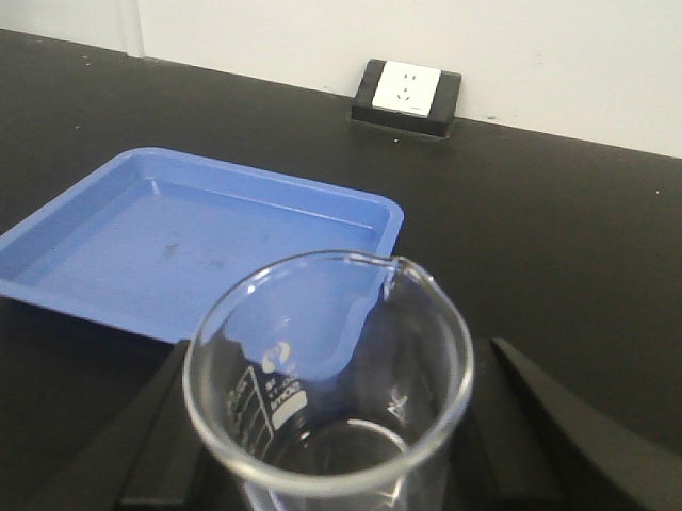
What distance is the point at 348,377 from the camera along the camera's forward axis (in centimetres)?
13.3

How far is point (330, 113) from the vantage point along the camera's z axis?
0.813 meters

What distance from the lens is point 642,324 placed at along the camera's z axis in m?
0.480

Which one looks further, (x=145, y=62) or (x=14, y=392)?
(x=145, y=62)

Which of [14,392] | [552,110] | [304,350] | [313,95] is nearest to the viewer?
[304,350]

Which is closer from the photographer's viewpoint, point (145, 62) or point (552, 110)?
point (552, 110)

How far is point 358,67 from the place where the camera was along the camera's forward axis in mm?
851

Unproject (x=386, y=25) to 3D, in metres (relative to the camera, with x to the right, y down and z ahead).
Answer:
(0.068, -0.324, 0.803)

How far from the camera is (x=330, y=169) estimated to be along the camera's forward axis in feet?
2.192

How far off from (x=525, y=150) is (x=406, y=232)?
29.5cm

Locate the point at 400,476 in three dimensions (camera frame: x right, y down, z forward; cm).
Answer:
(0.9, 3.7, 8.2)

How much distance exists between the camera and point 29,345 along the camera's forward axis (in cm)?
40.7

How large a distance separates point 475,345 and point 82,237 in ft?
1.622

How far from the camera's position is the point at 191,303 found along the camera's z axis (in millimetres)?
454

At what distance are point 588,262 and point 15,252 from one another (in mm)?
545

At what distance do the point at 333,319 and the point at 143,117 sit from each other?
0.706m

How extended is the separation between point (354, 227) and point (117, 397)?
0.939 ft

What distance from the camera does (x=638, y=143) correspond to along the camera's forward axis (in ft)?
2.565

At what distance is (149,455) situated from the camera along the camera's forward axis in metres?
0.079

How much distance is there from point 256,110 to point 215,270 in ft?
1.261

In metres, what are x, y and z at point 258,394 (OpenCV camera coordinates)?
(-0.019, 0.036, 0.120)

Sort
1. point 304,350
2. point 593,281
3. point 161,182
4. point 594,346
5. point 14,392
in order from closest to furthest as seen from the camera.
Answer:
point 304,350
point 14,392
point 594,346
point 593,281
point 161,182

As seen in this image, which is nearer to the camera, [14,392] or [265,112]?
[14,392]
